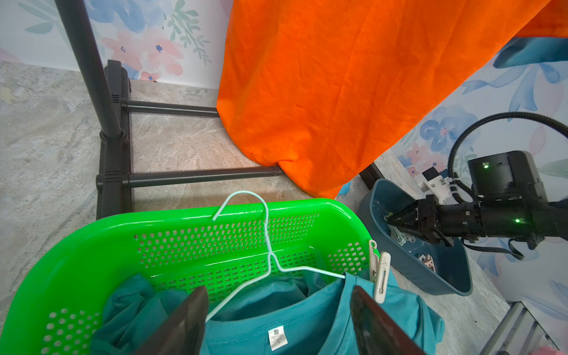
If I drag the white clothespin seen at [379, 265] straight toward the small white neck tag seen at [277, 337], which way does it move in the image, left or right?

left

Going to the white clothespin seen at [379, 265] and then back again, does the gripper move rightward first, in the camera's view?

yes

